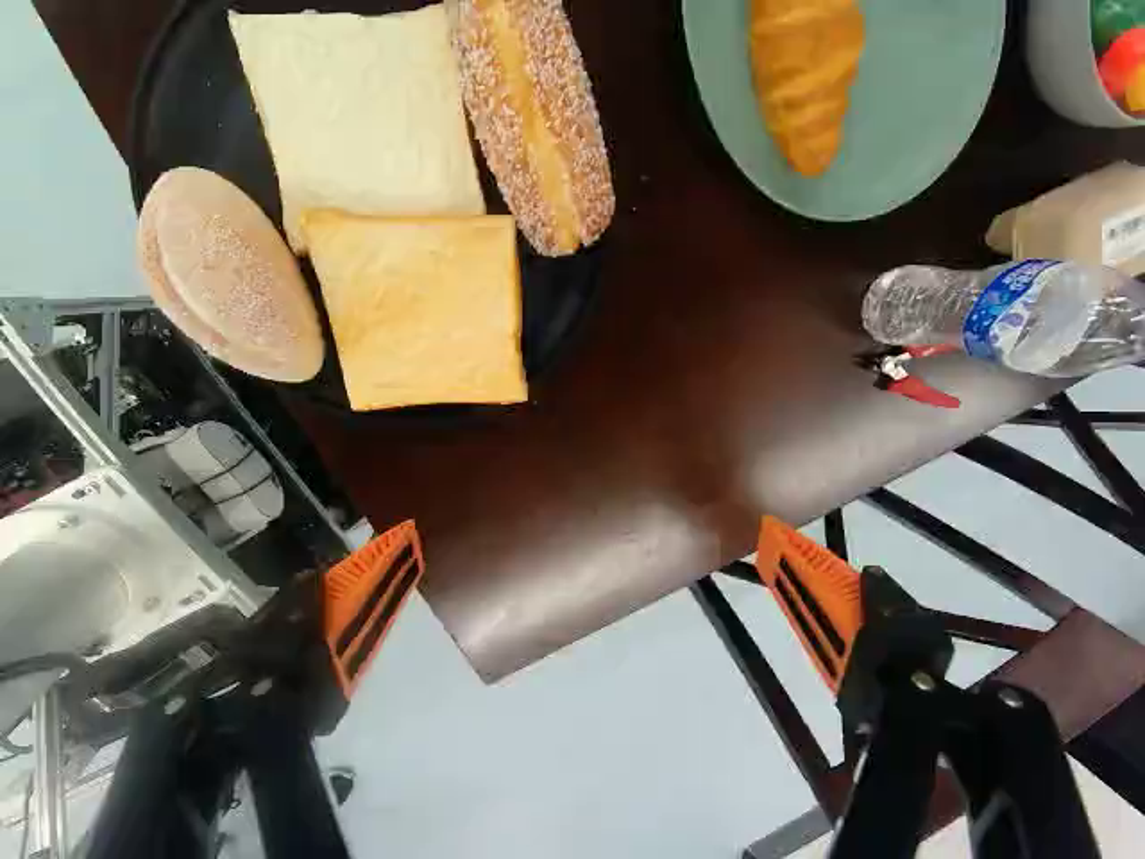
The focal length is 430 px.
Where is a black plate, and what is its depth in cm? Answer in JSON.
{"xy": [192, 111], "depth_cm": 21.6}
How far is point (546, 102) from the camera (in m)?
0.204
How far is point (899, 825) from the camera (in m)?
0.077
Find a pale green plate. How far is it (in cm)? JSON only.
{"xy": [920, 90], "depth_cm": 30.2}
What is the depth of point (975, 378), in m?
0.407
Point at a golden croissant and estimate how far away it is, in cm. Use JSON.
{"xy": [805, 40], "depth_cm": 24.5}
